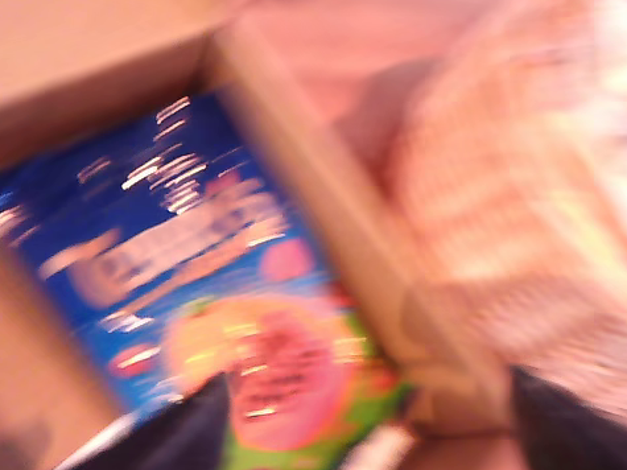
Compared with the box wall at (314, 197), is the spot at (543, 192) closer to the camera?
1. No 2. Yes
2. Yes
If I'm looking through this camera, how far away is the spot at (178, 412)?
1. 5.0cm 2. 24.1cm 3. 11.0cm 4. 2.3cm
3. 11.0cm
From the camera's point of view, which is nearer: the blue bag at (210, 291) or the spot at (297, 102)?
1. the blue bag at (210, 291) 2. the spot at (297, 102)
1. the blue bag at (210, 291)
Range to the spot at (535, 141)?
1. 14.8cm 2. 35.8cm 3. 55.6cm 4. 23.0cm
4. 23.0cm
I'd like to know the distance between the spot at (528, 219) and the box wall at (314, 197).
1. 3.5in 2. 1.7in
1. 3.5in
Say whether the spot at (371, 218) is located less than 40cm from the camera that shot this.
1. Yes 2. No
1. Yes
